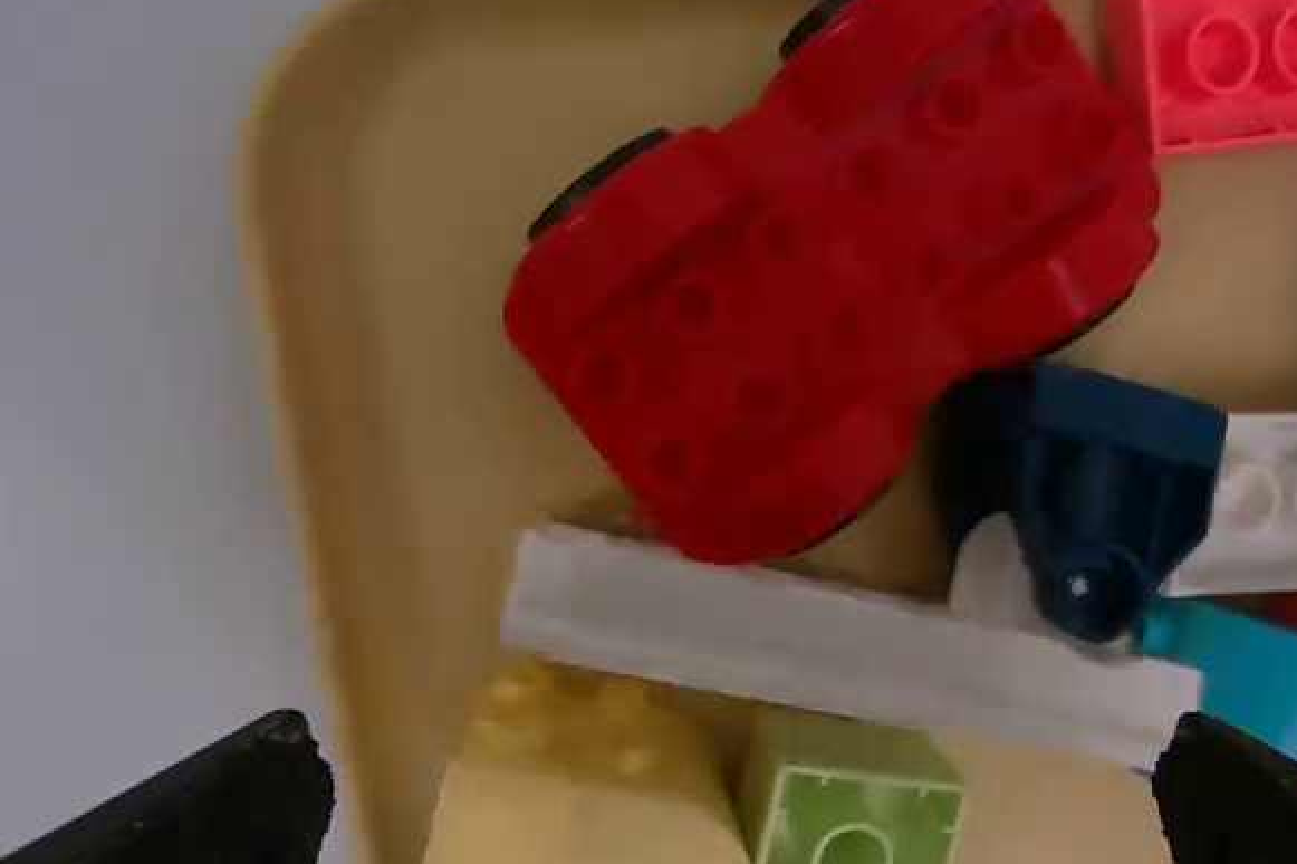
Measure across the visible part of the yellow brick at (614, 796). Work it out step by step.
Actual size ≈ 4.0 cm
Edges: (448, 772), (731, 813)
Apparent size = √((731 - 448)² + (813 - 772)²) = 286 px
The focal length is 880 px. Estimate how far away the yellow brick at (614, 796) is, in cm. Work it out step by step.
Distance = focal length × actual size / apparent size = 880 × 4.0 / 286 = 12.3 cm
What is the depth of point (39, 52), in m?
0.129
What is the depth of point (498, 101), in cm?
13.8
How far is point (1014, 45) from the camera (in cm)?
12.6
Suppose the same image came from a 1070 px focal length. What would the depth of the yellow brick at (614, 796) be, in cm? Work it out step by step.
Distance = focal length × actual size / apparent size = 1070 × 4.0 / 286 = 15.0 cm
